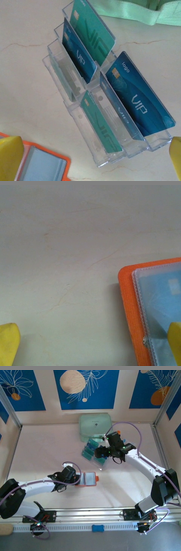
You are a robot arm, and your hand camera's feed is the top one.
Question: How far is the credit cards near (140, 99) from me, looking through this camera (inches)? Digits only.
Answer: 5.8

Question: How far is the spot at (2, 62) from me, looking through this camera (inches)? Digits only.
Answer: 12.5

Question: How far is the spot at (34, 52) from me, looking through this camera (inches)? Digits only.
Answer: 12.0

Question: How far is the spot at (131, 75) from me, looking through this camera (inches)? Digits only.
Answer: 5.9

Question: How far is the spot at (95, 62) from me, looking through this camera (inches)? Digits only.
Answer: 6.7

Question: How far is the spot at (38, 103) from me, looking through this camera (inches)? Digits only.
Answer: 11.0

